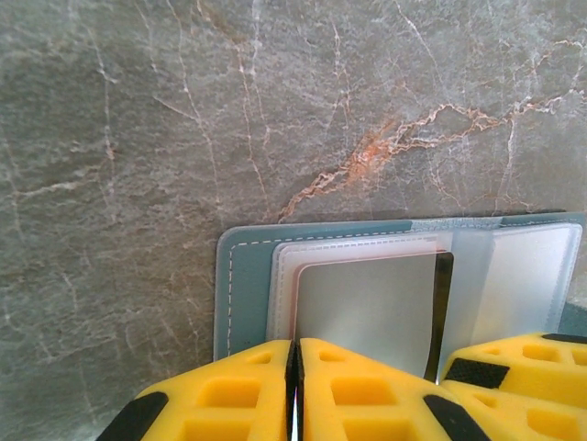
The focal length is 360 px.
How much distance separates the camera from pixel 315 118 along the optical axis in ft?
0.286

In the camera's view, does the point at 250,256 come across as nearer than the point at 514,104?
Yes

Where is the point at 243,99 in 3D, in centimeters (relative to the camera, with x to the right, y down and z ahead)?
(-1.0, -2.6, 7.8)

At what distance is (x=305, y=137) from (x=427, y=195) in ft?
0.156

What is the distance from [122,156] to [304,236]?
0.046 m

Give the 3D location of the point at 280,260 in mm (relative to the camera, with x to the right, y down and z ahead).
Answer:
(-2, 10, 88)

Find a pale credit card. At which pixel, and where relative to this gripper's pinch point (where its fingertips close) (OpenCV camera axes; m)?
(368,311), offset (0.021, -0.009, 0.007)

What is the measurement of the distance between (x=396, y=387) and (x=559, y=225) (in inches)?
4.94

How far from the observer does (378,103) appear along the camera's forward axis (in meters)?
0.094

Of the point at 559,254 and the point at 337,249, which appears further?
the point at 559,254

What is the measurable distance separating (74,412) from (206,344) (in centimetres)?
3.1

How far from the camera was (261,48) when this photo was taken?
0.252 feet

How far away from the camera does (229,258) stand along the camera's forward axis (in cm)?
8.6

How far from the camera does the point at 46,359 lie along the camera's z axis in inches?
2.88

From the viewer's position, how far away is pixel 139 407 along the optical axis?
60mm

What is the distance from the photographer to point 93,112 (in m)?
0.066

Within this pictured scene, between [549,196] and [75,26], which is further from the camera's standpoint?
[549,196]

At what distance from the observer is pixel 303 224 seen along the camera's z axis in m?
0.093
